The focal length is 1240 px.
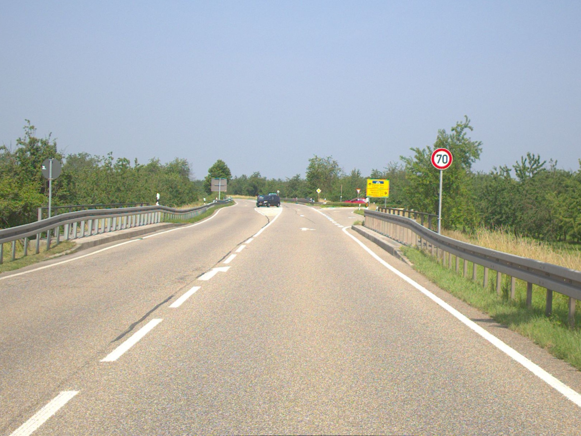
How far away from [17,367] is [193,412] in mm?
2841

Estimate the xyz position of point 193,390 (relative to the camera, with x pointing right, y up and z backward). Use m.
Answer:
(-0.77, -1.36, -9.89)

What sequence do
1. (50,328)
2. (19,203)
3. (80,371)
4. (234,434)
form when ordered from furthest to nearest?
(19,203) → (50,328) → (80,371) → (234,434)

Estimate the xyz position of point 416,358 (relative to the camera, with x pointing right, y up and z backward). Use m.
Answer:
(1.23, -1.35, -12.07)

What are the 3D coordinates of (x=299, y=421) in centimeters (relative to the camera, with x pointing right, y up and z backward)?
(6, -138, -852)

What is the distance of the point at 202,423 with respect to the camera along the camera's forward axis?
8.42m

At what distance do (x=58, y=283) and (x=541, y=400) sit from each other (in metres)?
13.7

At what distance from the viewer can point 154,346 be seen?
1278 cm

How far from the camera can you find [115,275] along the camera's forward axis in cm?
2425

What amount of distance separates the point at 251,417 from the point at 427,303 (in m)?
9.98

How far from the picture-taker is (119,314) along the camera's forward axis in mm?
16253

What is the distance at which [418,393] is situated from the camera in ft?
32.3

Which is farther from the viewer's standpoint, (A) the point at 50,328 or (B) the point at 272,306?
(B) the point at 272,306

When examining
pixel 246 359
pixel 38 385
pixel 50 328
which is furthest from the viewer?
pixel 50 328

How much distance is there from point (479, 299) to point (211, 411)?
9971 millimetres

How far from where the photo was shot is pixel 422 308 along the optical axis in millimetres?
17584

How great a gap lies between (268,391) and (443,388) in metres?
1.44

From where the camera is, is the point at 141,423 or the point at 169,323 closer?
the point at 141,423

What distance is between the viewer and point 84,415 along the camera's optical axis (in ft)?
28.5

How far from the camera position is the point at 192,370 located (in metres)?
11.0

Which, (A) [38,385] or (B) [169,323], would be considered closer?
(A) [38,385]

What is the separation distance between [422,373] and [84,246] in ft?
78.0

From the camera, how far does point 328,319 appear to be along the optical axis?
15.8 m
